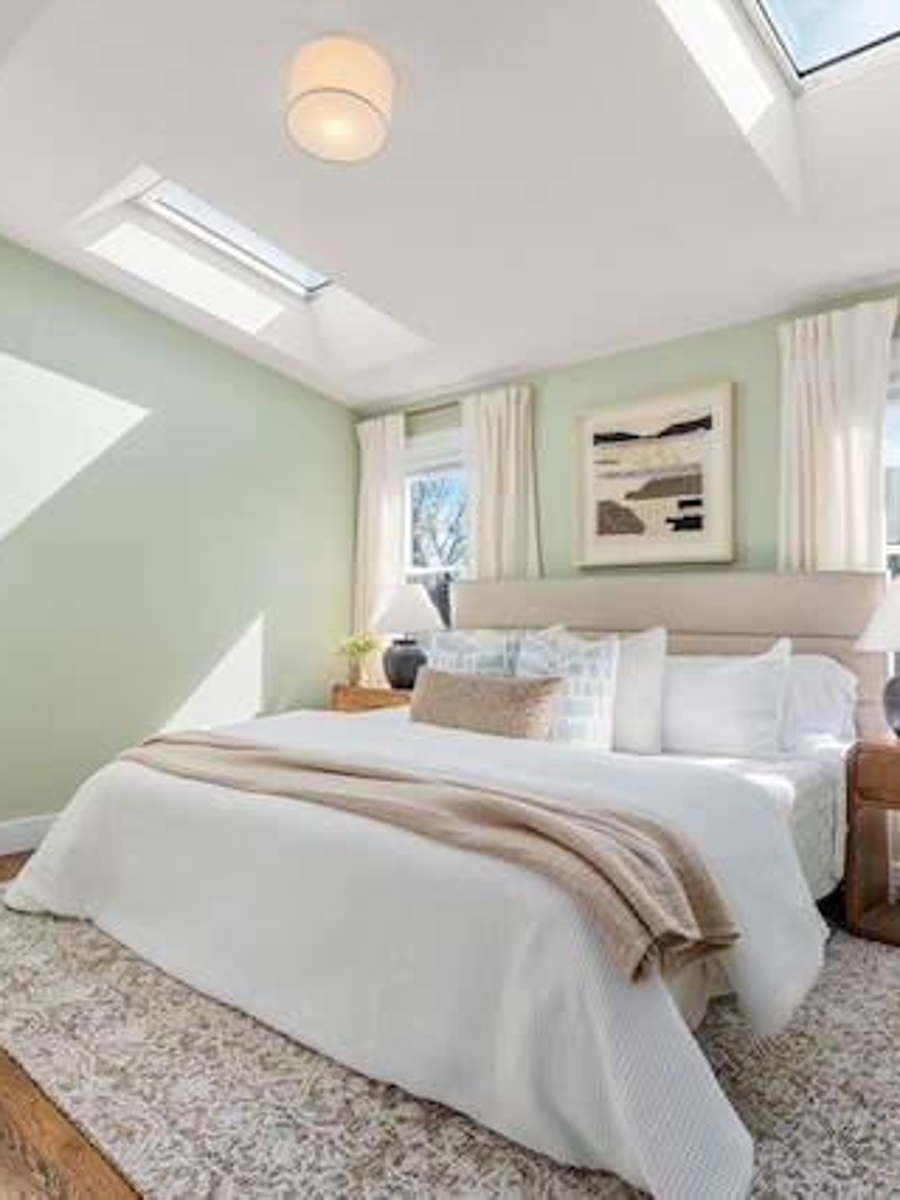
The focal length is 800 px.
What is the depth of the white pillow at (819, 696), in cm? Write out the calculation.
Opposite edges: (806, 653), (806, 748)
True size ~ 35.8 cm
Size in the image = 748 - 653 = 95 px
Distance = focal length * true size / size in the image = 800 * 35.8 / 95 = 301.5 cm
